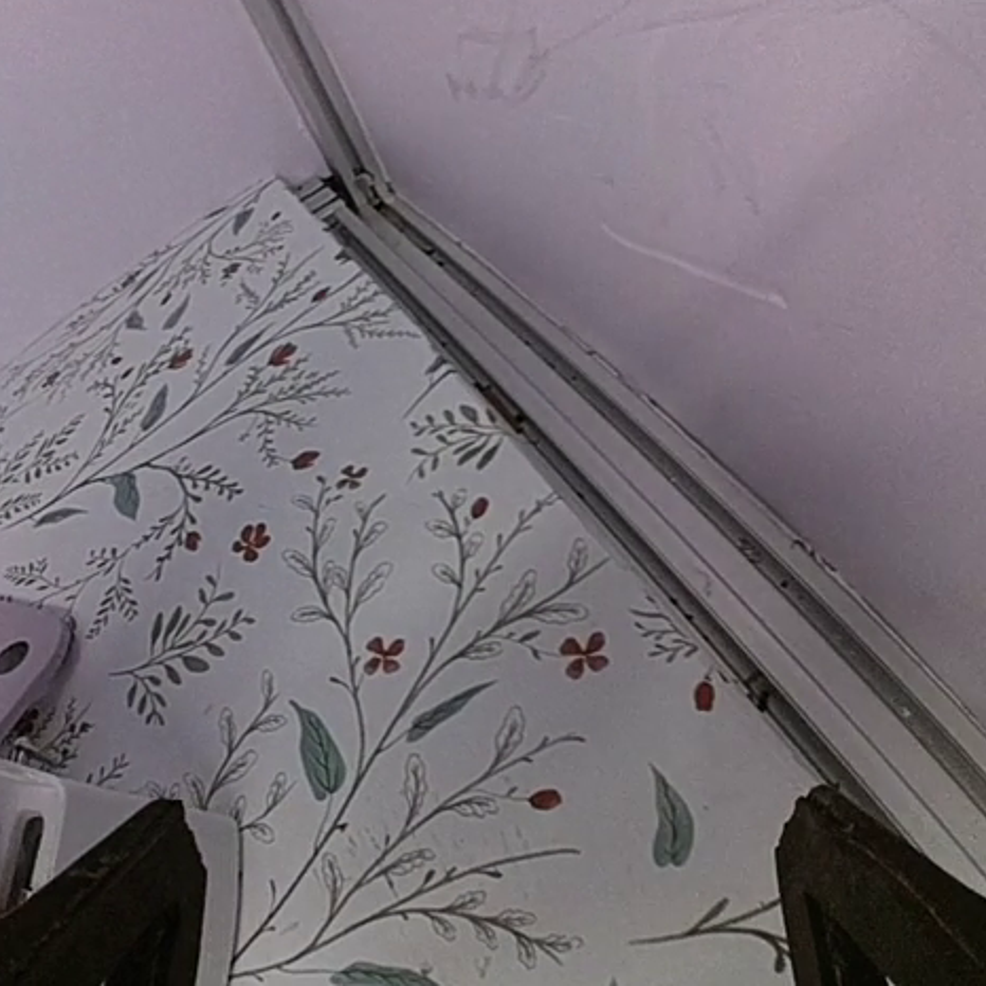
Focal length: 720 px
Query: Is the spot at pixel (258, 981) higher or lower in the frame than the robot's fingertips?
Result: lower
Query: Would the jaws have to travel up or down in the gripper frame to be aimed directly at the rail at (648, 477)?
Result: down
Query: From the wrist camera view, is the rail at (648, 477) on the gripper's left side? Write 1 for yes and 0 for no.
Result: 0
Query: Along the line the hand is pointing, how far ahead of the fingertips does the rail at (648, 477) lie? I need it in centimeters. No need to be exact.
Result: 17
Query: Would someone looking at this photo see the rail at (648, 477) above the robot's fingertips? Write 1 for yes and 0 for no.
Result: 1
